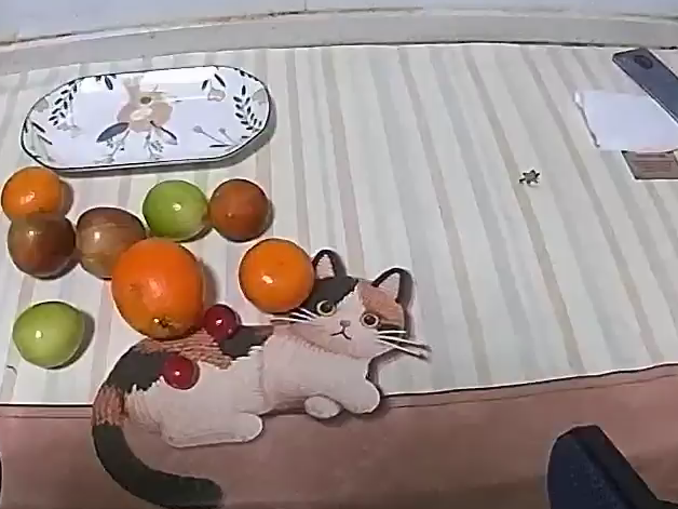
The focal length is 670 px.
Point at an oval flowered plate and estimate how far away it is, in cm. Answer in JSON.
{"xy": [59, 130], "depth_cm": 71.3}
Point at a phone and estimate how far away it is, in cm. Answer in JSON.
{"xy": [664, 90], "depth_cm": 74.3}
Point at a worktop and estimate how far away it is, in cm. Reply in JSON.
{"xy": [544, 199], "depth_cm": 63.7}
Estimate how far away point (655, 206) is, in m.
0.626
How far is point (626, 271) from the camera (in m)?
0.577
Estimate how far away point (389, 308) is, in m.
0.565
